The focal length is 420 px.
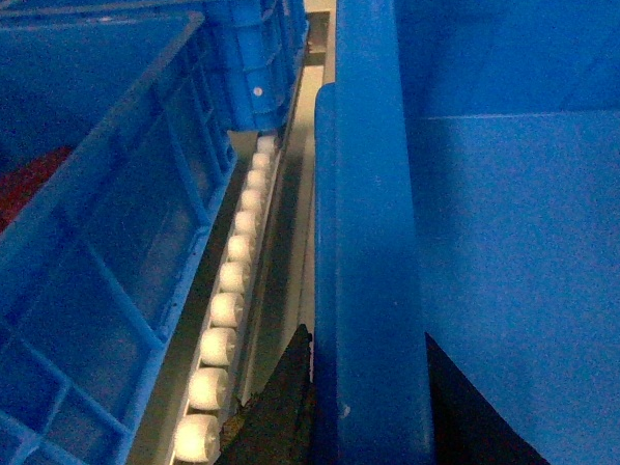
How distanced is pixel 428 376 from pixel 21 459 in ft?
0.703

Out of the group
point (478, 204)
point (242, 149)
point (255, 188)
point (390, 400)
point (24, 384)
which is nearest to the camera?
point (390, 400)

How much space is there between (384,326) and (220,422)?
10.77 inches

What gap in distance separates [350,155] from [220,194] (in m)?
0.384

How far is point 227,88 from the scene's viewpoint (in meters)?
0.506

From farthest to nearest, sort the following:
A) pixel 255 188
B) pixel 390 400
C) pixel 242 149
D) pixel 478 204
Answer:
pixel 242 149 → pixel 255 188 → pixel 478 204 → pixel 390 400

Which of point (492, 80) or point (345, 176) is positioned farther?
point (492, 80)

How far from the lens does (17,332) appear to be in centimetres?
19.1

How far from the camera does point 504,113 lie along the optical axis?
0.943ft

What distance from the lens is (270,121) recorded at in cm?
53.8

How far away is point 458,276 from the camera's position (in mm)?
243

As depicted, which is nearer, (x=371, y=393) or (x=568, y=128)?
(x=371, y=393)

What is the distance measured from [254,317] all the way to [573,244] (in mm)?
259

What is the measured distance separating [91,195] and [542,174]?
277 mm

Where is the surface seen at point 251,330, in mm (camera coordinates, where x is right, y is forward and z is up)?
(-52, 372, -87)

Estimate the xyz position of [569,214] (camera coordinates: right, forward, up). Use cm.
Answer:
(15.9, 25.1, 1.1)

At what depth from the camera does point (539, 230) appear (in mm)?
244

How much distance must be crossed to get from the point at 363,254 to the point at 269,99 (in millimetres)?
477

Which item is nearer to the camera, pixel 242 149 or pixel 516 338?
pixel 516 338

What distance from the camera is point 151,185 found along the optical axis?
12.71 inches

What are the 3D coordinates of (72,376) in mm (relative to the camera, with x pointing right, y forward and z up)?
(-129, 229, -78)

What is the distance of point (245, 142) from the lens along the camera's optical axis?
607 mm

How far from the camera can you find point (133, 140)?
295 mm
